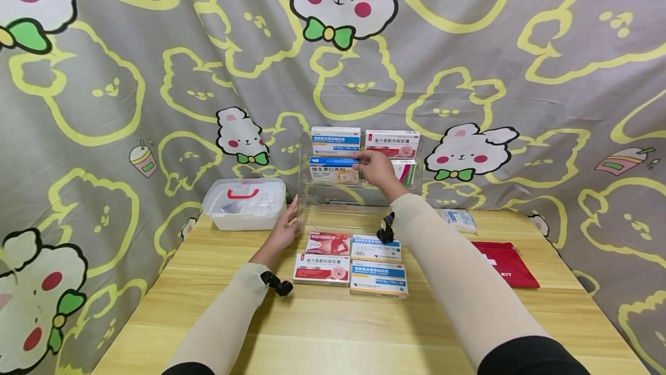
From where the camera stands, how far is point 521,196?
2.189 ft

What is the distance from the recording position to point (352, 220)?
719mm

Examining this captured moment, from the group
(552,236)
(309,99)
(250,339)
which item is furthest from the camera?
(552,236)

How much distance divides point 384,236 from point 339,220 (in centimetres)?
26.9

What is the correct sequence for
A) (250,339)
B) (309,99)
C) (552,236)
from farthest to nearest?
(552,236), (309,99), (250,339)

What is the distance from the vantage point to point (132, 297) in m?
0.522

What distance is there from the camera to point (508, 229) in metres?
0.679

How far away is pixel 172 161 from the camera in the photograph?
0.630 m

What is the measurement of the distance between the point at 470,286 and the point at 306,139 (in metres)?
0.522

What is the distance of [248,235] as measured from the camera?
0.693 m

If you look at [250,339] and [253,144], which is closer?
[250,339]

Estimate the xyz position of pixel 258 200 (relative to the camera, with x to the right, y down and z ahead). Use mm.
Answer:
(-211, 40, 688)

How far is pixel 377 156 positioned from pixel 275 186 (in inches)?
13.12

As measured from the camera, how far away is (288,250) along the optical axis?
0.654m

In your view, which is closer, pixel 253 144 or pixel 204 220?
pixel 253 144

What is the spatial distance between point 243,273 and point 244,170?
1.243ft

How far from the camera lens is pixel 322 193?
2.630ft

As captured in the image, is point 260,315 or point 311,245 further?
point 311,245

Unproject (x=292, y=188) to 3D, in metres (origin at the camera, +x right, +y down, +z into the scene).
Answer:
(-0.129, 0.001, 0.769)

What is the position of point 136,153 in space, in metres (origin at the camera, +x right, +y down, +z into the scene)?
(-0.417, -0.082, 0.513)

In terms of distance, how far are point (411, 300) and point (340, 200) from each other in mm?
382

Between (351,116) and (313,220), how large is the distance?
1.125 ft

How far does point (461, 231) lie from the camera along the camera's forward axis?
653 millimetres
